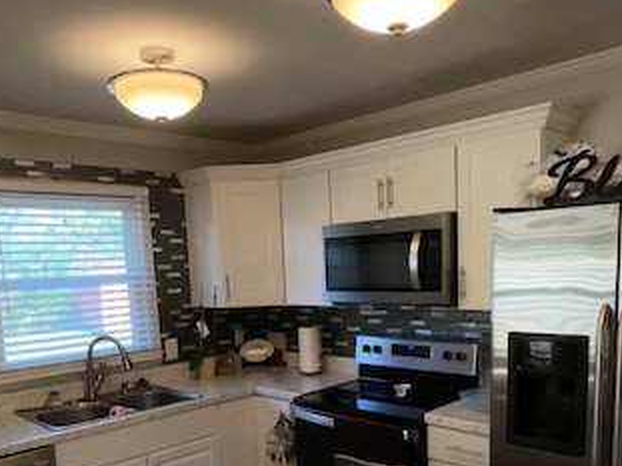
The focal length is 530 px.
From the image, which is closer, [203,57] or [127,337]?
[203,57]

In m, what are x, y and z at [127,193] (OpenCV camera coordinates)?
(-1.12, -0.22, 3.38)

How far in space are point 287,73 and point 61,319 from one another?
1.88 m

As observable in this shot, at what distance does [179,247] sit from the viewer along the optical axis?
11.8 ft

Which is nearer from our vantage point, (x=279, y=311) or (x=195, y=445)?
(x=195, y=445)

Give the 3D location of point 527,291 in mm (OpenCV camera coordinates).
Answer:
(764, 213, 1816)

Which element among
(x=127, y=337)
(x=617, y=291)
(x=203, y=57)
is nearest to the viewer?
(x=617, y=291)

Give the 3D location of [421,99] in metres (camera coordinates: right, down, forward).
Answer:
(0.61, -0.71, 2.96)

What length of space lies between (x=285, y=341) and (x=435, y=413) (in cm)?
164

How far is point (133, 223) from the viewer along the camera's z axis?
342 centimetres

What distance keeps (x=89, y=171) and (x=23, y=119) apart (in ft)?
1.37

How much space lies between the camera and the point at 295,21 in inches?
78.3

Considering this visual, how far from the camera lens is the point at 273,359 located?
3.69m

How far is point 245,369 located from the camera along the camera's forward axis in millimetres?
3665

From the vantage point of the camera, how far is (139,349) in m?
3.36

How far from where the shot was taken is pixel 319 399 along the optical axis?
2751 mm

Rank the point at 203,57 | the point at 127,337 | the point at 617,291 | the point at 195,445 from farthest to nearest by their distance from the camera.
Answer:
the point at 127,337, the point at 195,445, the point at 203,57, the point at 617,291

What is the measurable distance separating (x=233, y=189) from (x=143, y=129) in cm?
66

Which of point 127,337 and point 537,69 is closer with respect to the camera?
point 537,69

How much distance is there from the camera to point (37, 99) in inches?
109

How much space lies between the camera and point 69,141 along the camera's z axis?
127 inches

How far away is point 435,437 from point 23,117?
2.70 metres

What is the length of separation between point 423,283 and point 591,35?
4.07 feet
